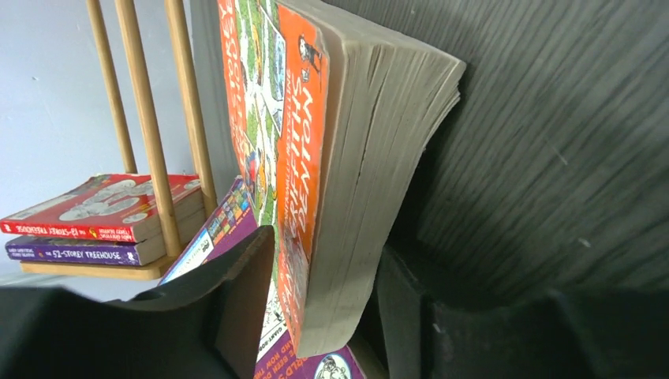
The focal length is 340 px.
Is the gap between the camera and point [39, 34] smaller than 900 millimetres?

yep

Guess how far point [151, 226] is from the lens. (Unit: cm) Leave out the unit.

33.5

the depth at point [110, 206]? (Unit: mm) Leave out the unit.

378

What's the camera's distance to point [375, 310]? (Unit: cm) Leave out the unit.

9.0

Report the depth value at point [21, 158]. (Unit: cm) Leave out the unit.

59.7

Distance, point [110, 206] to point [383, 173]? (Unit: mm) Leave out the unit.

380

